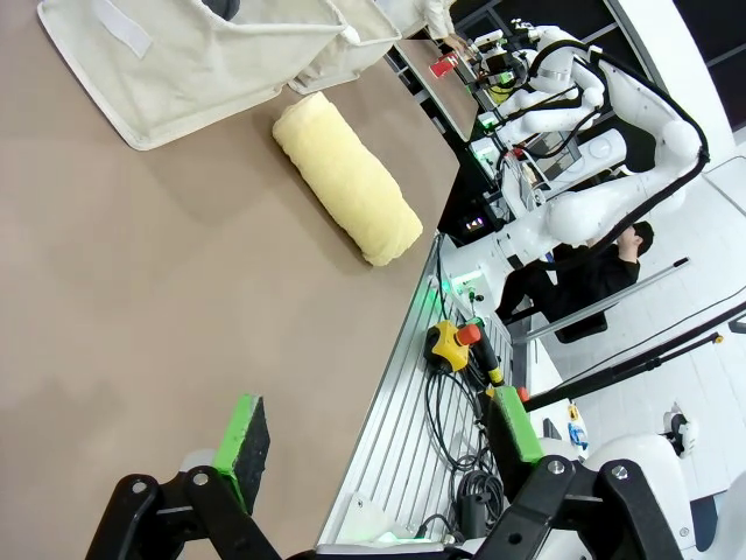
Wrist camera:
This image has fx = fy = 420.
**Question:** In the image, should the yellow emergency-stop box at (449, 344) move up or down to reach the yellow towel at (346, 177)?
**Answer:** up

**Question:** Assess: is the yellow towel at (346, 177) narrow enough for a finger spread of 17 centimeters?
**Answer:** yes

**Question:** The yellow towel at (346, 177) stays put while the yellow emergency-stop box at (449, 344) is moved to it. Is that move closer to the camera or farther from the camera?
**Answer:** closer

